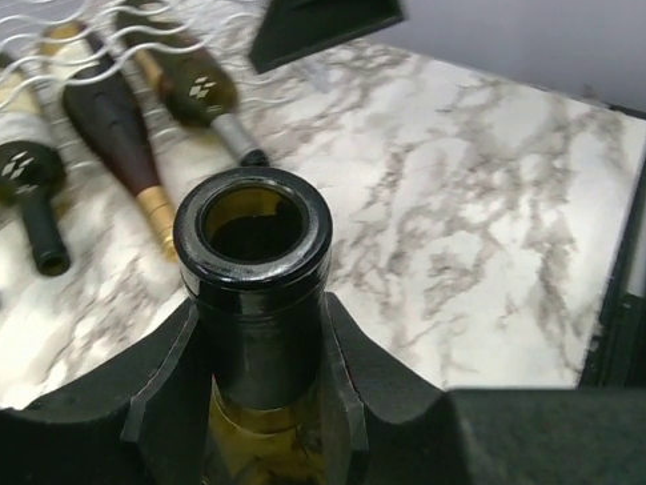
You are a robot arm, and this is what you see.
Query: Is the spot at [257, 187] located more distant from the camera compared to the spot at [184, 159]?
Result: No.
Query: Which sits in front relative to the camera, the spot at [201, 415] or the spot at [7, 55]?
Result: spot at [201, 415]
Query: Range to the spot at [581, 25]? (in cm) Number only.
Result: 58.3
Query: Report the depth value at the spot at [521, 209]. (in cm) Number only.
Result: 48.6
Query: Give me the range from the camera to the spot at [195, 144]. (in cm) Number only.
Result: 53.8
